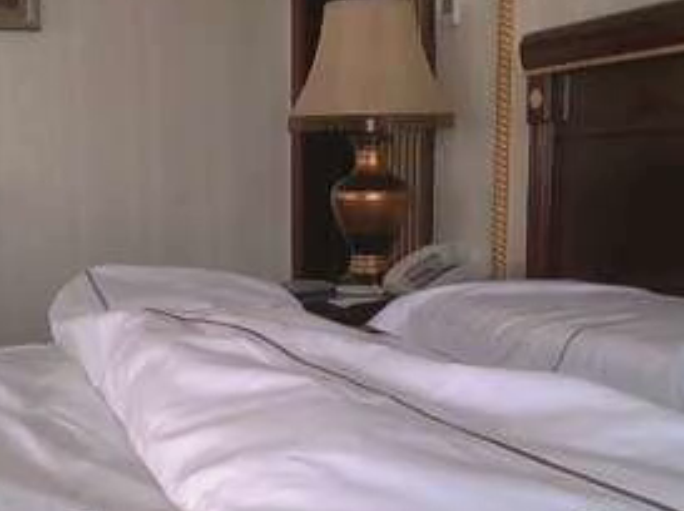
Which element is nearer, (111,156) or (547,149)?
(547,149)

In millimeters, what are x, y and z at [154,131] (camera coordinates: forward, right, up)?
(3645, -697, 457)

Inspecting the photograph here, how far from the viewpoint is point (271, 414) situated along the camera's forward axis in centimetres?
73.0

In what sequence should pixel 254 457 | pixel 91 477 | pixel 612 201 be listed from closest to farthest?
pixel 254 457 < pixel 91 477 < pixel 612 201

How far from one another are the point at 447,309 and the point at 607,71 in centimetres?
58.6

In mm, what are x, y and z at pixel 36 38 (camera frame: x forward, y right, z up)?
(3467, -1080, 765)

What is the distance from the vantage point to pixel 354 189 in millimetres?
2548

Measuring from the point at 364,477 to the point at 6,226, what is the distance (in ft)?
10.23

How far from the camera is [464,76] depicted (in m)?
2.57

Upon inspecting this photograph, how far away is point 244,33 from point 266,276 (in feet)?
3.05

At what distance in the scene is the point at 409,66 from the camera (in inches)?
97.37

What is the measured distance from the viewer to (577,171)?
81.40 inches

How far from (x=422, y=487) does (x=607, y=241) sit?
1.48m

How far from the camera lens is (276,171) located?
3830 mm

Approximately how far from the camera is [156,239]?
12.065 feet

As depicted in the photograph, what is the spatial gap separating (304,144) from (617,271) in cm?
194.9

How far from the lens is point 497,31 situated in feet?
7.93

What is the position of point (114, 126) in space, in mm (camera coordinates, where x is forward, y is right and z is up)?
(3592, -834, 470)

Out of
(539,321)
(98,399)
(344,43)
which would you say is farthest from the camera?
(344,43)

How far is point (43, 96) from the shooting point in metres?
3.49

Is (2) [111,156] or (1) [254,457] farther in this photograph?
(2) [111,156]

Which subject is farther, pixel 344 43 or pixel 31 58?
pixel 31 58

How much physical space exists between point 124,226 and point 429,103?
1575 mm
